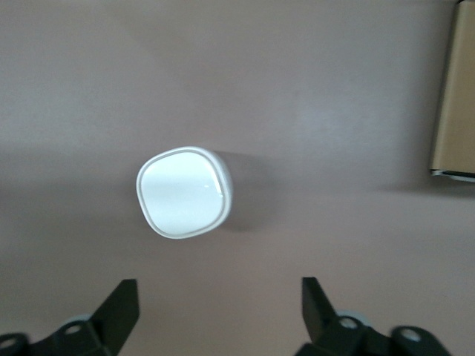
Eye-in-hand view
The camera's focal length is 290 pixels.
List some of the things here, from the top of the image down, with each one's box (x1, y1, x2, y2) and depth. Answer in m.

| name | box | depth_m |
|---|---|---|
| brown cardboard box | [431, 0, 475, 182] | 0.482 |
| white plastic container | [137, 147, 232, 239] | 0.415 |

